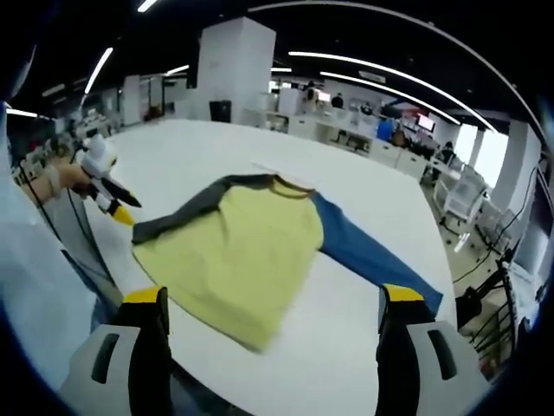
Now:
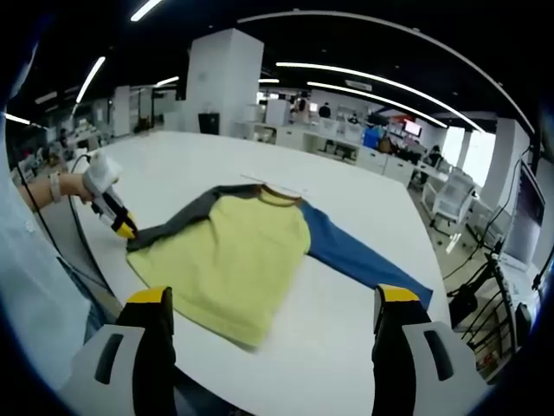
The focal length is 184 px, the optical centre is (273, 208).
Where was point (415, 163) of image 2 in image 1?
[427, 158]
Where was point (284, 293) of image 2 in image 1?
[294, 292]
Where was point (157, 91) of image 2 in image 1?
[168, 79]
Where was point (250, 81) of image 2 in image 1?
[262, 70]
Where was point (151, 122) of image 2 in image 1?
[162, 110]
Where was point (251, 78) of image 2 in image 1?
[263, 67]
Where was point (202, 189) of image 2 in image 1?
[212, 178]
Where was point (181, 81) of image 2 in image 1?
[192, 69]
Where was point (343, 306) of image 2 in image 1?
[353, 307]
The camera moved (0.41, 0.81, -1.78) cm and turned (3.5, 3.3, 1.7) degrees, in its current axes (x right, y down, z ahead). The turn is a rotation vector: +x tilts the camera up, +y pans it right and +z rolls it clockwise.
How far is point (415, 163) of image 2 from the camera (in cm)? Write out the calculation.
In image 1: (427, 158)
Lens distortion: too large to triangulate
Depth ≈ 188.1 cm
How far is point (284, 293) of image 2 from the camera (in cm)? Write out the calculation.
In image 1: (294, 292)
Lens distortion: too large to triangulate
Depth ≈ 27.0 cm
